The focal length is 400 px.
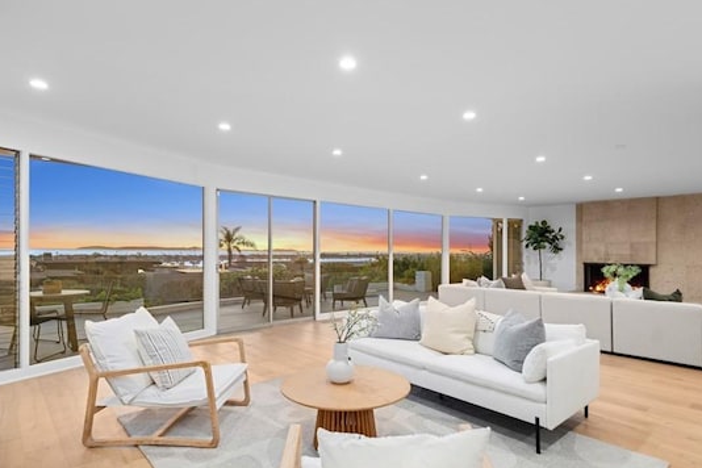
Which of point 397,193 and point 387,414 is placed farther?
point 397,193

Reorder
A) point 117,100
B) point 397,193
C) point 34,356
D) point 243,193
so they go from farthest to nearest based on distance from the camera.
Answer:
point 397,193
point 243,193
point 34,356
point 117,100

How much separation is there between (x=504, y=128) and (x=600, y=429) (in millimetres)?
2927

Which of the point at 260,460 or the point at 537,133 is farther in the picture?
the point at 537,133

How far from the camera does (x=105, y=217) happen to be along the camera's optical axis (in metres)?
5.14

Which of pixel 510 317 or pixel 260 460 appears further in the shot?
pixel 510 317

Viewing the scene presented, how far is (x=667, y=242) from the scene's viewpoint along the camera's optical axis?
9.18m

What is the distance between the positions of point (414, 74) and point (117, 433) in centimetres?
342

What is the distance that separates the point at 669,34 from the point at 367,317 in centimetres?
309

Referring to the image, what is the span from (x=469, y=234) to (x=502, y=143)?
594 centimetres

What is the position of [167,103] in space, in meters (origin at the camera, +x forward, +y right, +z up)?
(3.61, -1.62, 1.15)

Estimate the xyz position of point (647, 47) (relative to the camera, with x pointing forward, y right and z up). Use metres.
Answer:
(2.59, 1.92, 1.20)

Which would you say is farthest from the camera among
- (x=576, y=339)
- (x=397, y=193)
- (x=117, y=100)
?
(x=397, y=193)

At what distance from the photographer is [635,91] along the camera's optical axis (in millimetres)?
3269

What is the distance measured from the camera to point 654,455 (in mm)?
2513

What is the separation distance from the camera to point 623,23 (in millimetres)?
2293

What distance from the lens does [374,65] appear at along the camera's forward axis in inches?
112

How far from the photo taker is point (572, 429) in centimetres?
290

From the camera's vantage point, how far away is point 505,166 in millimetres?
6114

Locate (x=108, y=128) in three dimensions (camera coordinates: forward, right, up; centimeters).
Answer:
(435, -259, 112)

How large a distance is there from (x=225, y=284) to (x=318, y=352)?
2149 millimetres

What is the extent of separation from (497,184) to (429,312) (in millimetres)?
4871

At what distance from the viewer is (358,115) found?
388cm
